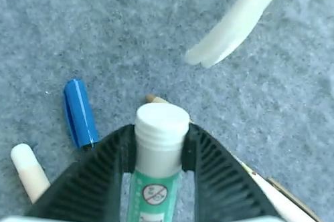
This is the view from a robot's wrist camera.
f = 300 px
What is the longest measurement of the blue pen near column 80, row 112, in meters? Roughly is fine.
Approximately 0.04 m.

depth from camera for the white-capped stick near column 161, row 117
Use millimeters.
The white-capped stick near column 161, row 117 sits about 116 mm away.

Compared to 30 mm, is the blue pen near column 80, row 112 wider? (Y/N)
N

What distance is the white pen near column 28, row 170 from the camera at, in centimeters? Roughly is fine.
I'd say 17 cm.

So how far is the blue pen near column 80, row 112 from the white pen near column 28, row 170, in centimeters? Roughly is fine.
Around 4 cm.

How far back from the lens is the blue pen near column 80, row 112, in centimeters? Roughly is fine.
Depth: 18 cm.

